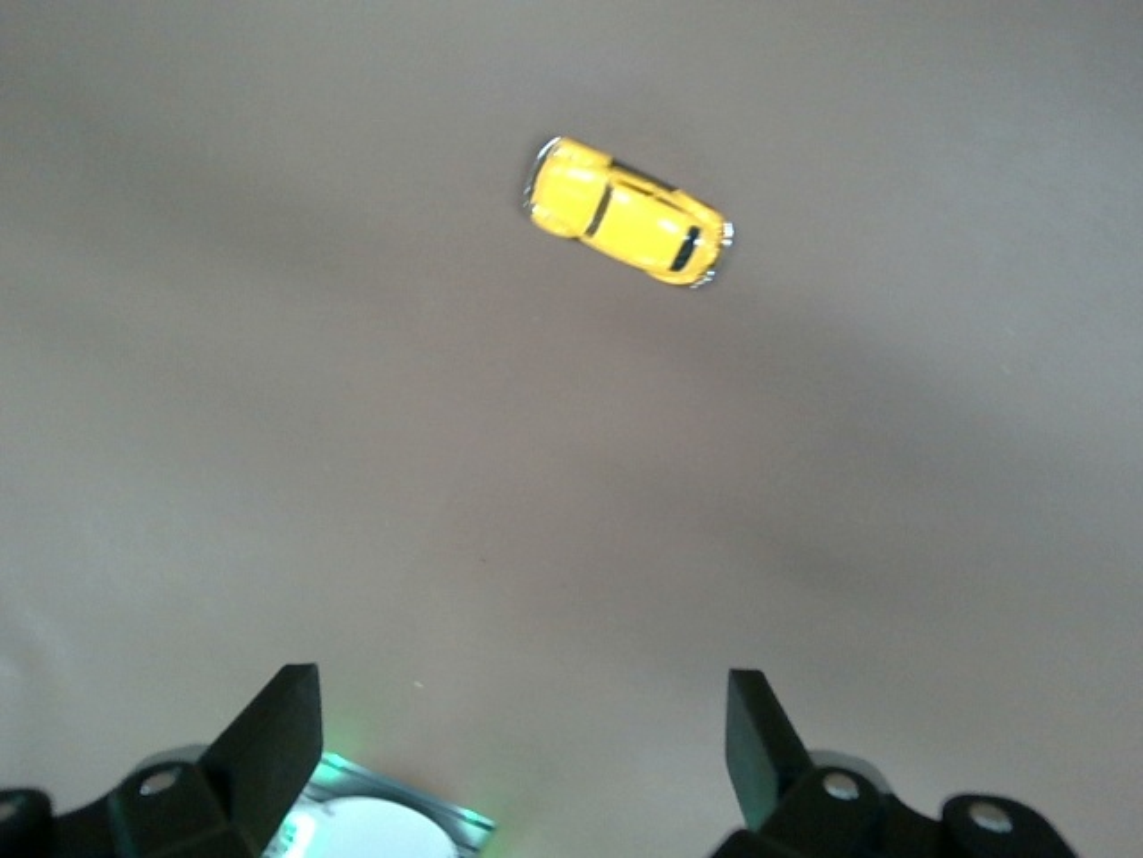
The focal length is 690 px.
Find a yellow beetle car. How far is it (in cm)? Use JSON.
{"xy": [584, 195], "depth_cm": 35.5}
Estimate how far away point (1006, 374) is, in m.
0.404
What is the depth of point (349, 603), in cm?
52.6
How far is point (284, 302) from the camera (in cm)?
42.5
